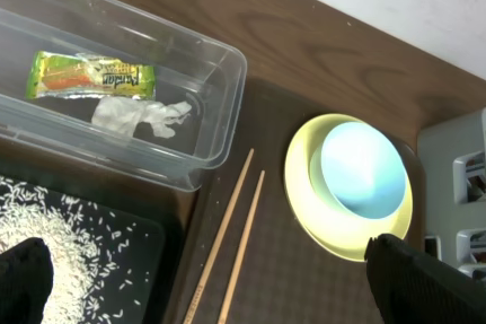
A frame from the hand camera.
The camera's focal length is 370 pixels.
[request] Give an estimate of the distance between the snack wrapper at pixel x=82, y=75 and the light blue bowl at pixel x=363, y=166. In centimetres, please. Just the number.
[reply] 36.7
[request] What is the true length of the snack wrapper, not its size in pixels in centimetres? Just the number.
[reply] 13.3
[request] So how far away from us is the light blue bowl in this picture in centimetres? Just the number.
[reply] 47.7
